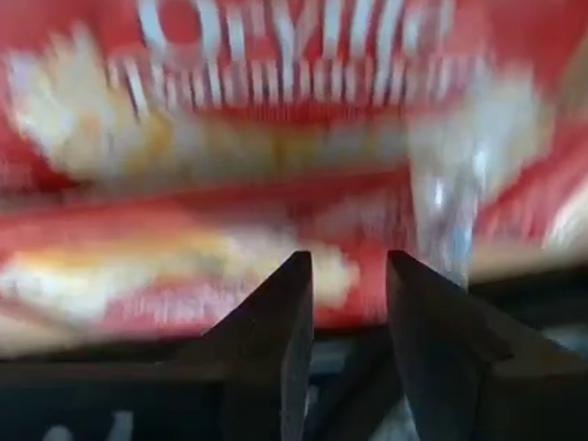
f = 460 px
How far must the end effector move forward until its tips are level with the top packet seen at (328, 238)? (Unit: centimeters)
1.0 centimeters along the approach axis.

